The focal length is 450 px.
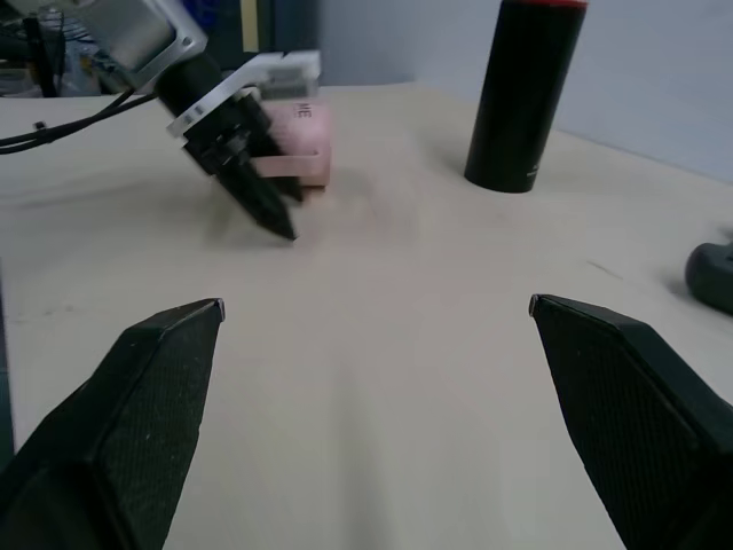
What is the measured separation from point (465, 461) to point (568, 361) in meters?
0.124

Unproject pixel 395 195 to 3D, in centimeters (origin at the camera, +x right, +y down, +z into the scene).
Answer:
(3.2, -7.3, 41.9)

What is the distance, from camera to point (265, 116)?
0.322 meters

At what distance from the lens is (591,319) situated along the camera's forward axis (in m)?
0.079

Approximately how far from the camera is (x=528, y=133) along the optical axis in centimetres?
41.0

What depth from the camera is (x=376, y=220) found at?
0.370 meters

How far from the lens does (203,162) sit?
299 millimetres

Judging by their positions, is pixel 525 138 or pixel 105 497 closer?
pixel 105 497

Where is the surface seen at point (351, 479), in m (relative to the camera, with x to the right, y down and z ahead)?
(-0.004, 0.084, 0.185)

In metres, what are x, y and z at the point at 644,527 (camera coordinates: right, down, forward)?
(0.041, 0.037, 0.065)

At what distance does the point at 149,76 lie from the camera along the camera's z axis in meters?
0.286

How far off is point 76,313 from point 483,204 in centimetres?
33.0

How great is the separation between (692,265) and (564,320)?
0.924 feet

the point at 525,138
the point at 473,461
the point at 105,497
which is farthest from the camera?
the point at 525,138

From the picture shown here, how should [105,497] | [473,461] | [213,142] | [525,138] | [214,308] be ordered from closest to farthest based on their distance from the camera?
[105,497] < [214,308] < [473,461] < [213,142] < [525,138]

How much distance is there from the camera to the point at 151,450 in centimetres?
6.6

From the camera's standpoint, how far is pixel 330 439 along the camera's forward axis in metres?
0.200

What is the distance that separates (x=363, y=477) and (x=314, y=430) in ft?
0.100

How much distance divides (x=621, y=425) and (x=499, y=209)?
0.357 m

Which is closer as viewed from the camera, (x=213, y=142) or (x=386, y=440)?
(x=386, y=440)

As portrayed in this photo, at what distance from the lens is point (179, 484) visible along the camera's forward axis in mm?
77

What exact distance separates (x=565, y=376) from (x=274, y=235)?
0.884ft
